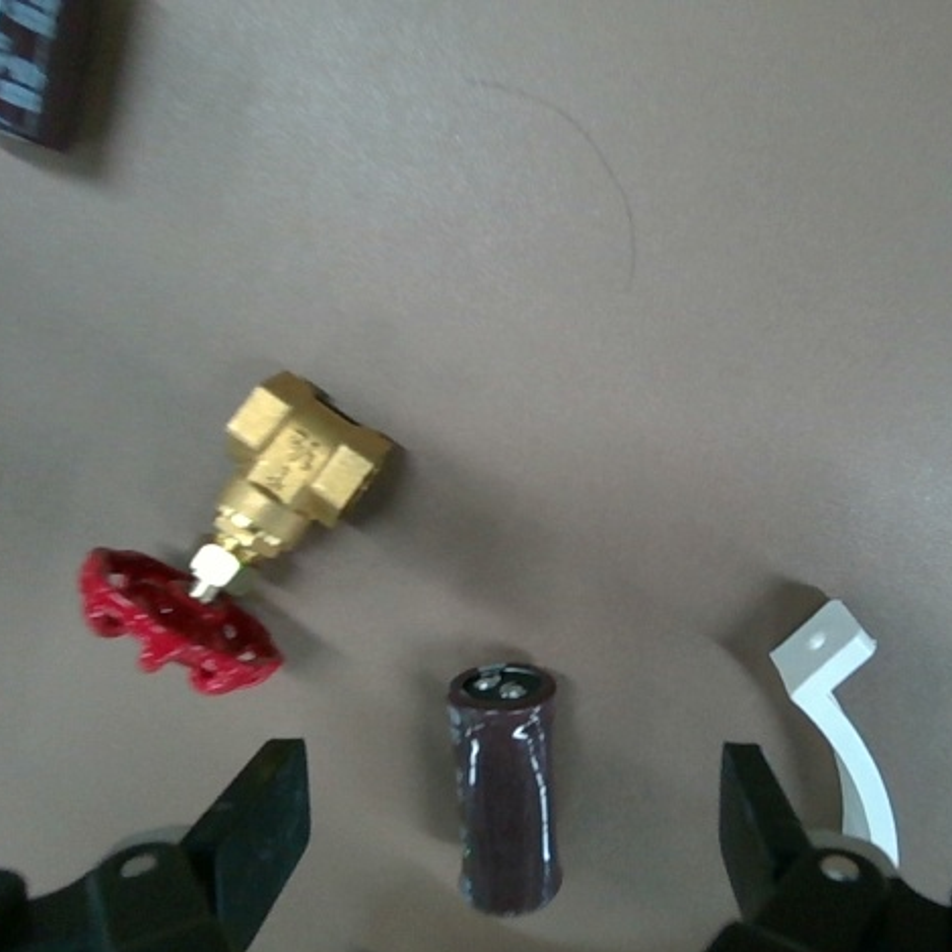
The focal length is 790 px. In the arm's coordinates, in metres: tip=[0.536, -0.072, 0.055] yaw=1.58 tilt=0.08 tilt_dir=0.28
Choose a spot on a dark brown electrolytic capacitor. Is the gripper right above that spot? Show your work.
Dark brown electrolytic capacitor: at (506, 788)
Spot straight below the gripper: (519, 712)
Error right in the picture ≈ -0.004 m
Error up in the picture ≈ -0.020 m
Picture right, in the arm's axes = (cos(yaw), sin(yaw)) = (cos(1.58), sin(1.58)) = (-0.009, 1.000)
Picture up, in the arm's axes = (-sin(yaw), cos(yaw)) = (-1.000, -0.009)
Move = error right · picture right + error up · picture up = -0.004 · (-0.009, 1.000) + (-0.020) · (-1.000, -0.009) = (0.020, -0.004) m
Goal = tip + move = (0.536, -0.072) + (0.020, -0.004) = (0.556, -0.076) m
Distance to move = √(0.020² + (-0.004)²) = 0.02040 m
Lined up (within 0.02 m)? 0.02040 ≥ 0.02, so no
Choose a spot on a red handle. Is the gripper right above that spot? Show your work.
Red handle: at (210, 636)
Spot straight below the gripper: (519, 712)
Error right in the picture ≈ -0.073 m
Error up in the picture ≈ 0.027 m
Picture right, in the arm's axes = (cos(yaw), sin(yaw)) = (cos(1.58), sin(1.58)) = (-0.009, 1.000)
Picture up, in the arm's axes = (-sin(yaw), cos(yaw)) = (-1.000, -0.009)
Move = error right · picture right + error up · picture up = -0.073 · (-0.009, 1.000) + 0.027 · (-1.000, -0.009) = (-0.026, -0.073) m
Goal = tip + move = (0.536, -0.072) + (-0.026, -0.073) = (0.510, -0.145) m
Distance to move = √((-0.026)² + (-0.073)²) = 0.077 m
Lined up (within 0.02 m)? 0.077 ≥ 0.02, so no
